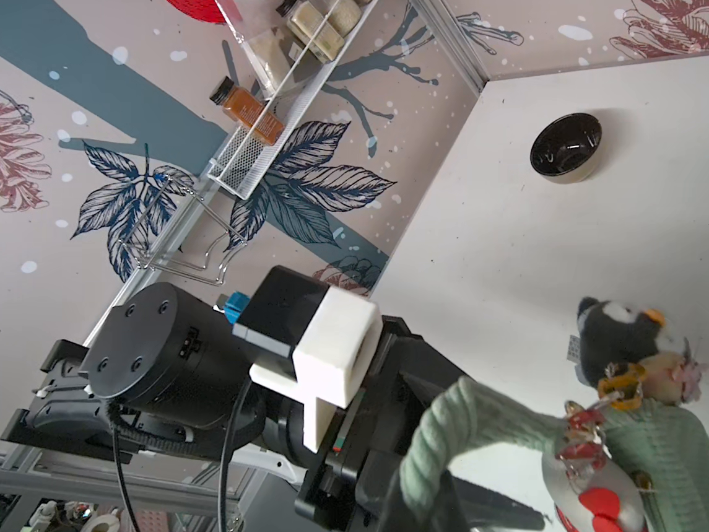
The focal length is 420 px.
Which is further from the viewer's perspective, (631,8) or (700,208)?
(631,8)

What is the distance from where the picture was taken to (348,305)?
0.559 ft

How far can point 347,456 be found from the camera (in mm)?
205

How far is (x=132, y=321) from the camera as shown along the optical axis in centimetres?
25.0

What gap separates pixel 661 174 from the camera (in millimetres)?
529

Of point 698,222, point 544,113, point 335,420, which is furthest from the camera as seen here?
point 544,113

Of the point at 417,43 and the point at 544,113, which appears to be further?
the point at 417,43

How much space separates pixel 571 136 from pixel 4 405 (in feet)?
3.087

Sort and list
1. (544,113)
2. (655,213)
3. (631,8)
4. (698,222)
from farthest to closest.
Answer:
(544,113) → (631,8) → (655,213) → (698,222)

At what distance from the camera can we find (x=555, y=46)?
76.9cm

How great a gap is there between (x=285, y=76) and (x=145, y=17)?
0.211 meters

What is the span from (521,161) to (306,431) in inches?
26.37

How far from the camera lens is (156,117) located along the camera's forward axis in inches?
27.77

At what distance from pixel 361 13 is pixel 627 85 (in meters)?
0.469

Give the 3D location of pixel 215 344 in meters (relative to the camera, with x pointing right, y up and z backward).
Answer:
(-0.070, -0.038, -0.235)

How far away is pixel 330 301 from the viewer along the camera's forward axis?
0.169 m

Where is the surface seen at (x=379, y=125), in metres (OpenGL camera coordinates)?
(0.061, 0.285, -0.898)

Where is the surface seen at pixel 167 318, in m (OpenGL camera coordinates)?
(-0.092, -0.024, -0.230)

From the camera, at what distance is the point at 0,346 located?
0.683 meters

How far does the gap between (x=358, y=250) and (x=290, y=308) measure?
0.779 m

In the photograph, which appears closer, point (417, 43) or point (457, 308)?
point (457, 308)

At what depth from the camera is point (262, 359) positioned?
0.599ft

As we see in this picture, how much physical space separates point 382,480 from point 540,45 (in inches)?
34.32
